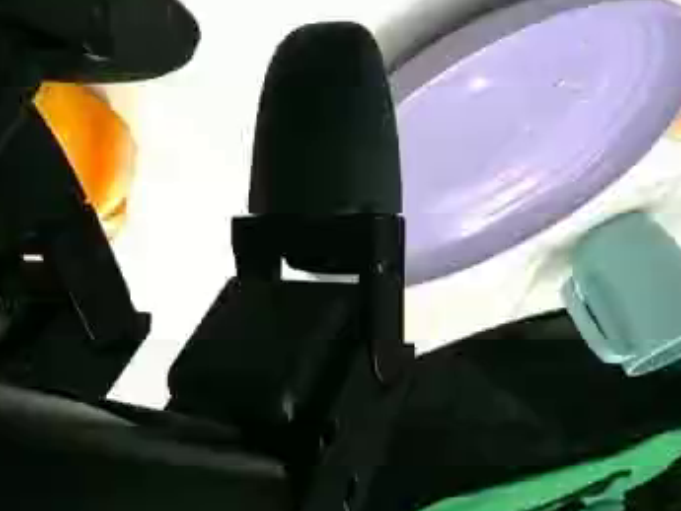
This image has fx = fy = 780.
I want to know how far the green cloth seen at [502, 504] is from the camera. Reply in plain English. The camera is separated from the green cloth seen at [502, 504] by 979 millimetres.
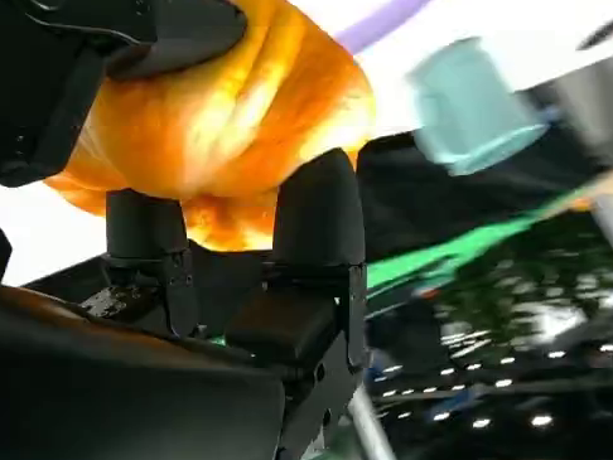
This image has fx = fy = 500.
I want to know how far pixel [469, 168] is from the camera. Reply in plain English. The camera is separated from pixel [469, 168] by 431 millimetres.
